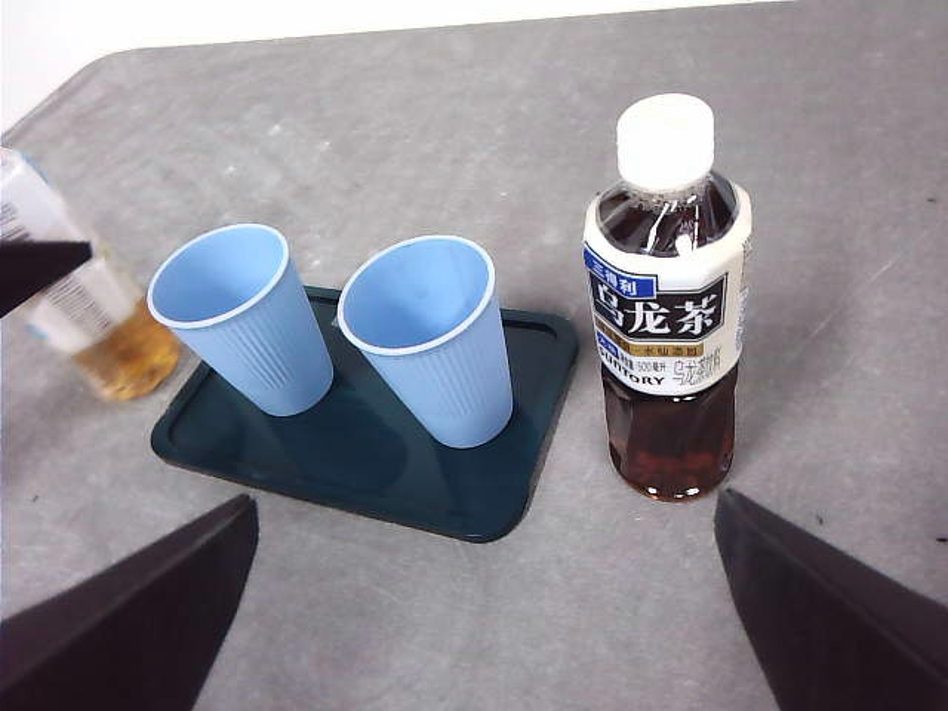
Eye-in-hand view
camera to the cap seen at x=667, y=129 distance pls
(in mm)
I'd say 214 millimetres.
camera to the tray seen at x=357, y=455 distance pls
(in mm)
I'd say 411 millimetres.
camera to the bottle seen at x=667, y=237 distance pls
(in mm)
I'd say 227 millimetres.
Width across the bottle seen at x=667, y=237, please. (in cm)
I'd say 5.6 centimetres.
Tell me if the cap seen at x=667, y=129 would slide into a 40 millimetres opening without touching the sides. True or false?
True
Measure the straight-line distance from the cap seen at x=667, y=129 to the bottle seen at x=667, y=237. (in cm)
About 3.5 centimetres.
